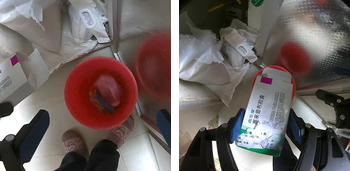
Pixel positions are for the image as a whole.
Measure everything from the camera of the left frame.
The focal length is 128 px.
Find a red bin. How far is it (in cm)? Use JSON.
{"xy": [77, 77], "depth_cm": 42.3}
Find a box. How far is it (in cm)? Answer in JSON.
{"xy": [2, 85], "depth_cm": 11.0}
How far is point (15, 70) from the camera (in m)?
0.121
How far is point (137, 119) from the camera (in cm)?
55.8
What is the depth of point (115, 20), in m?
0.303
